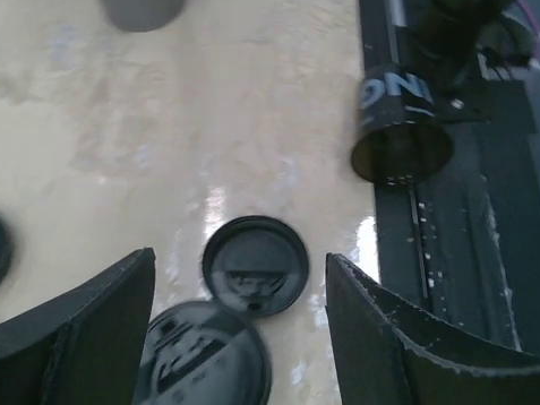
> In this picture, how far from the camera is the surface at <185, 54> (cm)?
48.8 cm.
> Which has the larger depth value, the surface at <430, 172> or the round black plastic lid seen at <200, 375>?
The surface at <430, 172>.
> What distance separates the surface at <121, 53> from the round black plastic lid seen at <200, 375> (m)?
0.376 m.
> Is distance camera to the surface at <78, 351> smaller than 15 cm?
Yes.
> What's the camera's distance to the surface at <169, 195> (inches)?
16.6 in.
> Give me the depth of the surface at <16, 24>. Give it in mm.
512 mm.
